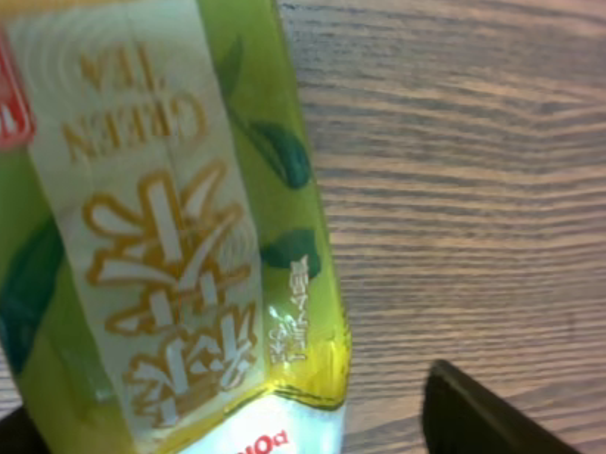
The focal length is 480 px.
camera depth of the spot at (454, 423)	3.3 in
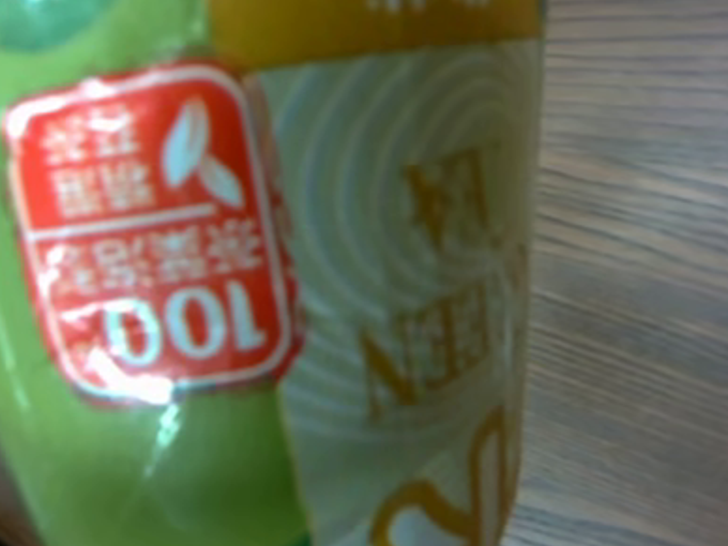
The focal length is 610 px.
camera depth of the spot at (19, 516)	17.7 in
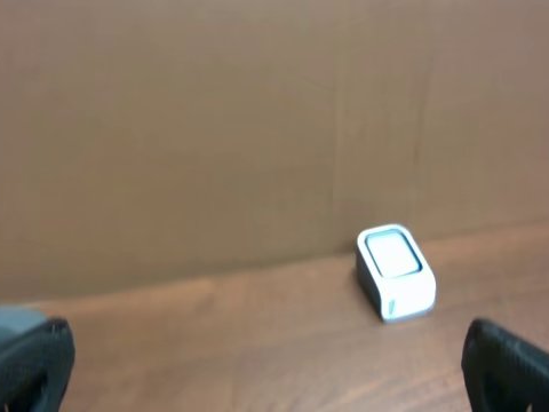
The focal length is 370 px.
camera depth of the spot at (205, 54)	19.3 in
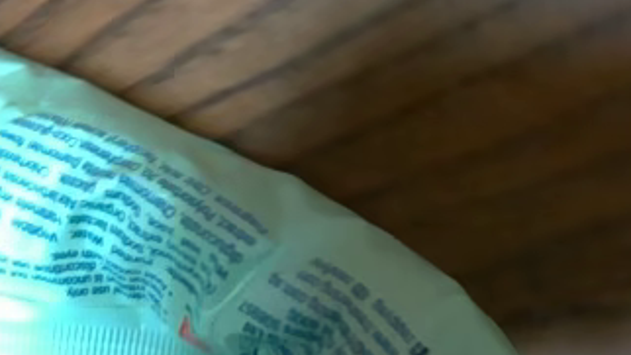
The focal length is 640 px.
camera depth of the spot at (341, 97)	3.8 in
